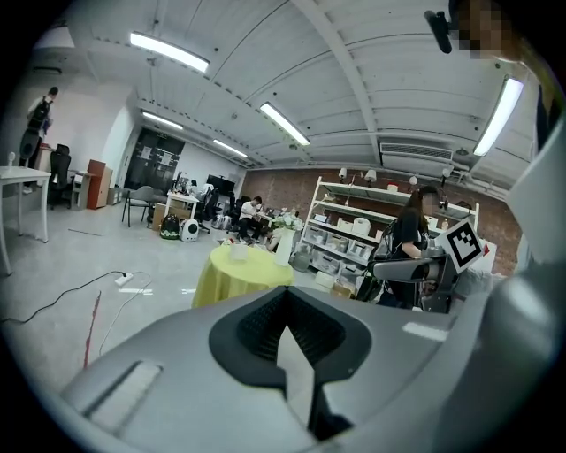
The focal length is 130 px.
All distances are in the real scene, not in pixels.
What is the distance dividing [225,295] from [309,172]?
12.577ft

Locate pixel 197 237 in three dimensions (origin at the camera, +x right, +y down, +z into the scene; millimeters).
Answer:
(-1789, 291, 2436)

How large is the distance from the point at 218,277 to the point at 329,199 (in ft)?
8.403

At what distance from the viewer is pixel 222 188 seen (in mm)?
5071

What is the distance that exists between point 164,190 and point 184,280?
4602mm

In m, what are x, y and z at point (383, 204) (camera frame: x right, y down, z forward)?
(2.005, -0.379, 2.366)

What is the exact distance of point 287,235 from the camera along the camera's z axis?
0.809 m

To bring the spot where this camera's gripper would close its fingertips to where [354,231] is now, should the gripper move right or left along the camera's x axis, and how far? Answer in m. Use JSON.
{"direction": "right", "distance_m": 1.186}

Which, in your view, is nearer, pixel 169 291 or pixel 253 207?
pixel 169 291

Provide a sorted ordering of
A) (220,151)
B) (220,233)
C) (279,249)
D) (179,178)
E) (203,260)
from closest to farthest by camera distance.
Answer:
(279,249), (203,260), (179,178), (220,233), (220,151)

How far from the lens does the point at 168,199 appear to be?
189.1 cm

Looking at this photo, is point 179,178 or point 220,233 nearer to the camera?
point 179,178

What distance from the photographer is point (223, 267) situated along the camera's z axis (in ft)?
1.873

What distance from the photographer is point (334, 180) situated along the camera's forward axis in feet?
10.555

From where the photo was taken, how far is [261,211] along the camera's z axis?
4.734m

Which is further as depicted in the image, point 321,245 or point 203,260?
point 321,245

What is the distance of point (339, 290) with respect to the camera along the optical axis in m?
1.792

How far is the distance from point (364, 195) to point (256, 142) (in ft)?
11.298

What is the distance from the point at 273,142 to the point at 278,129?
0.879 m

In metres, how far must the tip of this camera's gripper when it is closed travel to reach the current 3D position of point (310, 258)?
2.538

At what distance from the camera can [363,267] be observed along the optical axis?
203.5cm

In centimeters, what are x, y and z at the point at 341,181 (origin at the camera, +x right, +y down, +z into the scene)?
(115.3, -84.9, 254.5)

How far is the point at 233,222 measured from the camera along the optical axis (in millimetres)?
3958

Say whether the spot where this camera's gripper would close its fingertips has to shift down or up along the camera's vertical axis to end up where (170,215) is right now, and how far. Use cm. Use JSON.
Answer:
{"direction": "up", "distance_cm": 19.1}

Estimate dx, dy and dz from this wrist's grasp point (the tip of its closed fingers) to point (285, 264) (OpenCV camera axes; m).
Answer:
(-0.009, 0.207, 0.700)

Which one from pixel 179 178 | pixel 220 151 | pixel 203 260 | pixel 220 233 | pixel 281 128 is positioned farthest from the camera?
pixel 220 151

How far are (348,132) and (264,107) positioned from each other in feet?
5.225
